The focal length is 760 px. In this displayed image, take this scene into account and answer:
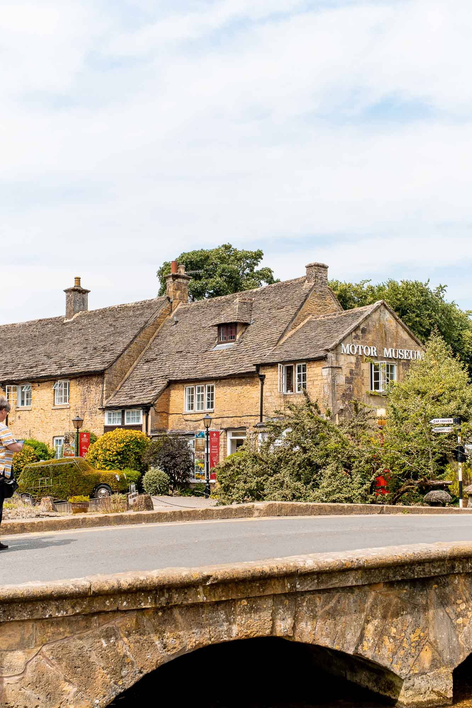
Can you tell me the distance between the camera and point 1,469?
860 cm

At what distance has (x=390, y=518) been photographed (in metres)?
15.0

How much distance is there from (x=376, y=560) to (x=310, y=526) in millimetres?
5804

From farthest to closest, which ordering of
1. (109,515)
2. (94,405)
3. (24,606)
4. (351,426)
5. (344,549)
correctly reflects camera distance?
(94,405)
(351,426)
(109,515)
(344,549)
(24,606)

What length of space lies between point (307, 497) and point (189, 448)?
13.3 metres

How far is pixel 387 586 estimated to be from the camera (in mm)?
6773

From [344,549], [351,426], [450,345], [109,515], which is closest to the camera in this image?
[344,549]

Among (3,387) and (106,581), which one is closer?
(106,581)

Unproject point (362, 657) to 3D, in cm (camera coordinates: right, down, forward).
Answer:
(111, 265, 664)

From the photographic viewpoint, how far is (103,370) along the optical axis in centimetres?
3716

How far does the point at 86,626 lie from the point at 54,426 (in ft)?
114

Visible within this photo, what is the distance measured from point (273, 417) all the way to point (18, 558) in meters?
19.4

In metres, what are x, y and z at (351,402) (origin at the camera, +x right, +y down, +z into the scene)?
(3.73, 1.56, 24.59)

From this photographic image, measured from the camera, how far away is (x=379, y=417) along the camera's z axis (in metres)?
24.9

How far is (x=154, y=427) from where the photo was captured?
34750 millimetres

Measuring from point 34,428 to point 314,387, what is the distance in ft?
57.2

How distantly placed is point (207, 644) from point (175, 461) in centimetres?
2574

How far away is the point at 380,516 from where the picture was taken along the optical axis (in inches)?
628

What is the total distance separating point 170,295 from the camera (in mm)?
42281

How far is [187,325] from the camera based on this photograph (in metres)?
39.3

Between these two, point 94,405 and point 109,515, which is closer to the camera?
point 109,515

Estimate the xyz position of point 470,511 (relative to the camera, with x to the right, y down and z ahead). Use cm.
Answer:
(581, 390, 1881)

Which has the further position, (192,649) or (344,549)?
(344,549)
